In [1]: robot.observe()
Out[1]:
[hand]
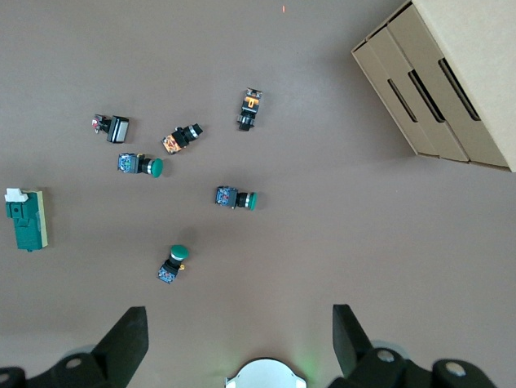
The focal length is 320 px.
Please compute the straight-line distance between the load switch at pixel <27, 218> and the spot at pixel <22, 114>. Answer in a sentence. A straight line from the load switch at pixel <27, 218> to the spot at pixel <22, 114> would be 20.6 cm long.
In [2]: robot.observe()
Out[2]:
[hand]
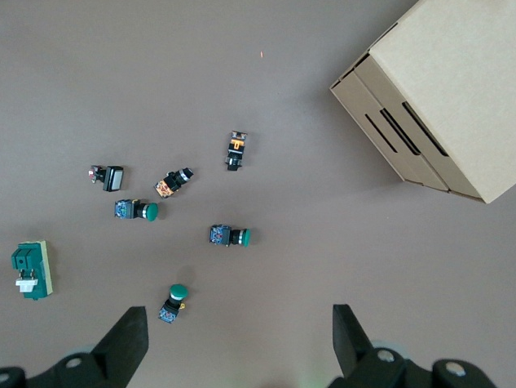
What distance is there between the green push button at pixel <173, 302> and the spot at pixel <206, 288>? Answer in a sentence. Measured in 3D, the distance from the green push button at pixel <173, 302> to the spot at pixel <206, 288> is 7.5 cm.
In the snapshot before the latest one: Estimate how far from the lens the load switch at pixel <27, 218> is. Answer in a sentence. The camera is separated from the load switch at pixel <27, 218> by 62.3 cm.
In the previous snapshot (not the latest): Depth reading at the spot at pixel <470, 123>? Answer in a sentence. The picture puts the spot at pixel <470, 123> at a depth of 39.5 cm.
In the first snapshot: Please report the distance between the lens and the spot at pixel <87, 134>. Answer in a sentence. The distance from the camera to the spot at pixel <87, 134> is 62.6 cm.
